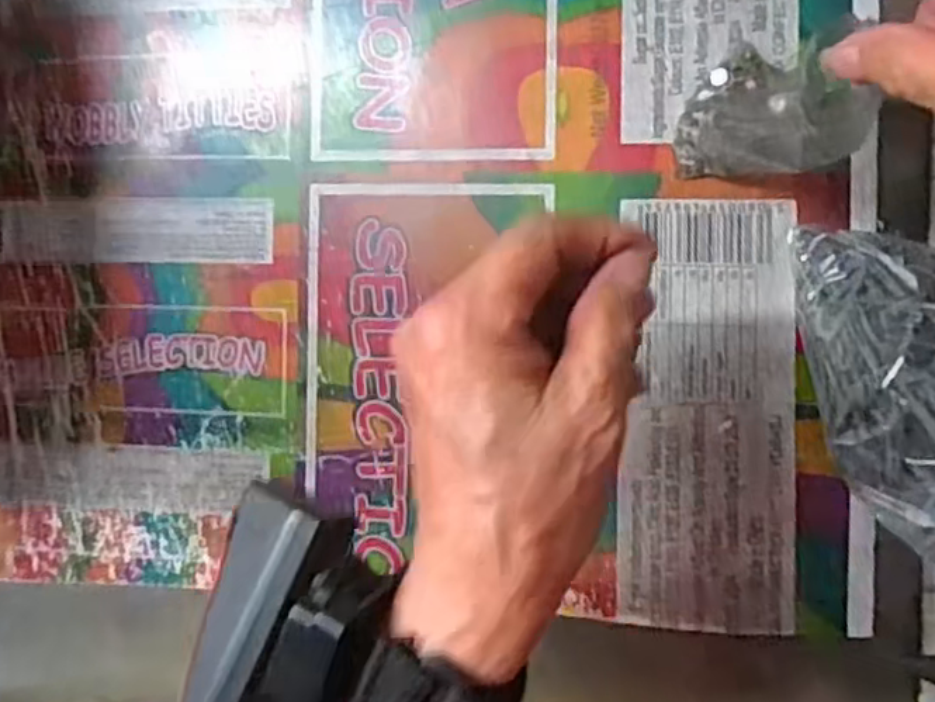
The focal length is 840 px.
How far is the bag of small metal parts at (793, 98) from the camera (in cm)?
33.7
